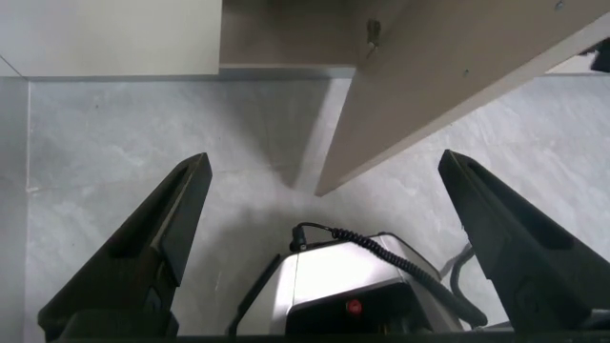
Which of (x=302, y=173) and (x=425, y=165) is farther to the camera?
(x=425, y=165)

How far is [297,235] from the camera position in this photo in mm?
614

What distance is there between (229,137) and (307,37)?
13.35 inches

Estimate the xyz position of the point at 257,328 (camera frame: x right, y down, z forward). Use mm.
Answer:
(-75, 259, 524)

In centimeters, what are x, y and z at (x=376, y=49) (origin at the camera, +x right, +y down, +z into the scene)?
(17.7, -30.3, 74.1)

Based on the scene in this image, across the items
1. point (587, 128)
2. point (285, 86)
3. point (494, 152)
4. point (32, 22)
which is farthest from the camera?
point (587, 128)

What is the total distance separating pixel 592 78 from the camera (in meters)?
1.380

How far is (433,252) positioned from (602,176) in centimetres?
91.9

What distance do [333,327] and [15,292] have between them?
0.619 meters

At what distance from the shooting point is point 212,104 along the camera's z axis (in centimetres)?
84.3

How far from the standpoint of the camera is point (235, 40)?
0.763m

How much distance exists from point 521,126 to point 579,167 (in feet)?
1.022

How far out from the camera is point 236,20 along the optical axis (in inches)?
30.51

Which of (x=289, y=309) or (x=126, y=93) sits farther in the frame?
(x=126, y=93)

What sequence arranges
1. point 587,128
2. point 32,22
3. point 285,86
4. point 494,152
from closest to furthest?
point 32,22, point 285,86, point 494,152, point 587,128

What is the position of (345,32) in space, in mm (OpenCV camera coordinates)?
(121, -398, 862)

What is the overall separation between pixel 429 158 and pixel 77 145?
3.228 ft

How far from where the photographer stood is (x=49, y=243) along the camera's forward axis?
657 mm

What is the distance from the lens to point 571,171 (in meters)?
1.198

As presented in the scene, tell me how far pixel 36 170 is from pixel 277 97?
60.2 cm

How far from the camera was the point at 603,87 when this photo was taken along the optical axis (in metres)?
1.400

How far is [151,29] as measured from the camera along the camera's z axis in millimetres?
566
